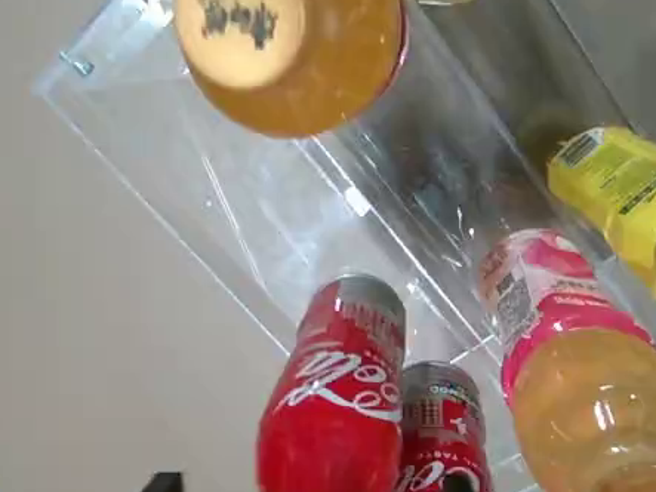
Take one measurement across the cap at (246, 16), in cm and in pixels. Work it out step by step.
Real span ≈ 2.7 cm
Edges: (175, 16), (305, 16)
Apparent span = 305 − 175 = 130 px
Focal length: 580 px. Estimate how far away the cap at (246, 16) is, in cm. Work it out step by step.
Depth = focal length × real span ÷ apparent span = 580 × 2.7 ÷ 130 = 12.0 cm
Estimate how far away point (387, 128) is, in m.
0.409
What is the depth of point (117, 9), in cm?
23.9
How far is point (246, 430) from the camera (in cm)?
53.5
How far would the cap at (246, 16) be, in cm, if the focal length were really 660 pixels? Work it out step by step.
Depth = focal length × real span ÷ apparent span = 660 × 2.7 ÷ 130 = 13.7 cm
